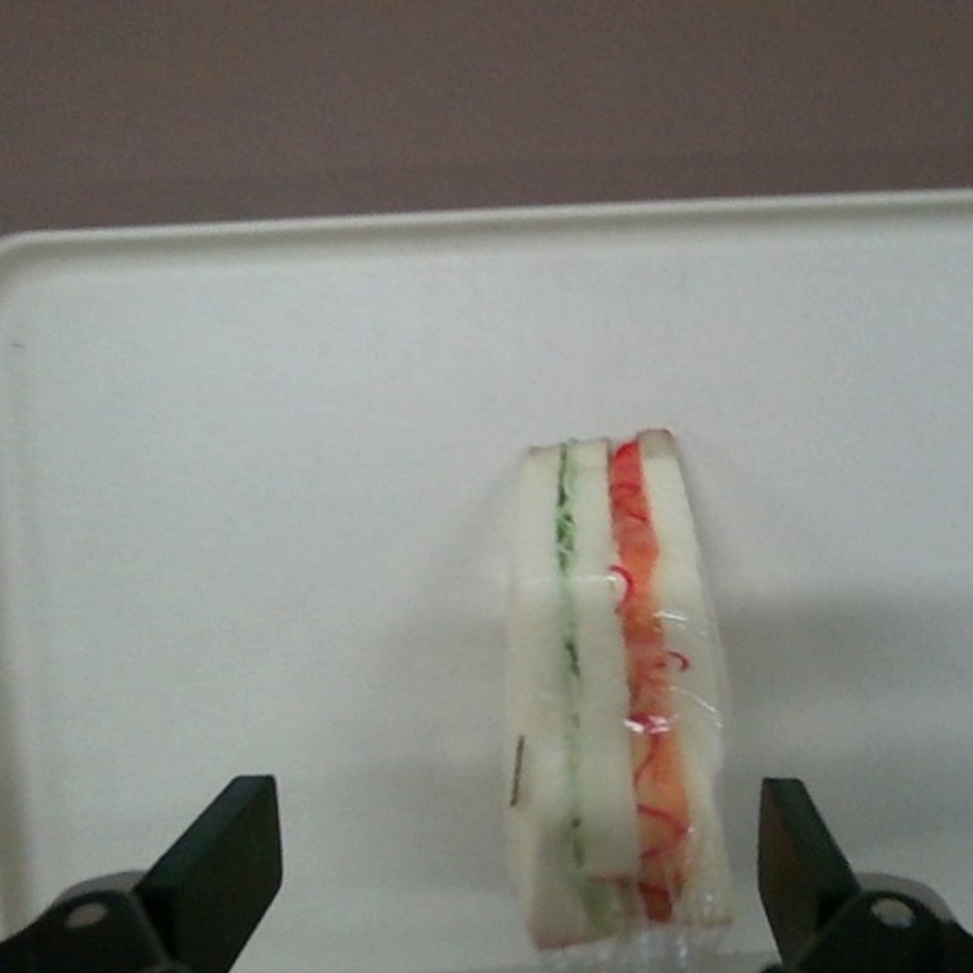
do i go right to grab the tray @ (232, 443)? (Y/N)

N

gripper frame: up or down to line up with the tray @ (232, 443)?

up

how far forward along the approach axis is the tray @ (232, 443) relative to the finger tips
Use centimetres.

roughly 11.7 cm

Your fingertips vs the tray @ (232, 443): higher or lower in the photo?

lower

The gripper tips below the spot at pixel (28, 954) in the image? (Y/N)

N

